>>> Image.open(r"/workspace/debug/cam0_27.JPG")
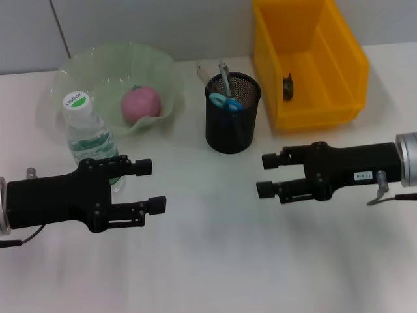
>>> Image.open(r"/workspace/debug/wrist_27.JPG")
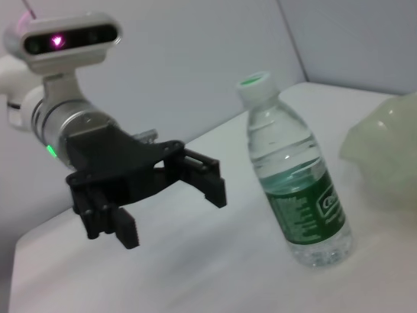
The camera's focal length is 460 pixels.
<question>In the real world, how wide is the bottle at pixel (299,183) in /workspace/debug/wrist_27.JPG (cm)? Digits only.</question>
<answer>5.8</answer>
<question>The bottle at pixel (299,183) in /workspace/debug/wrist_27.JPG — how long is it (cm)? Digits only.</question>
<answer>18.2</answer>
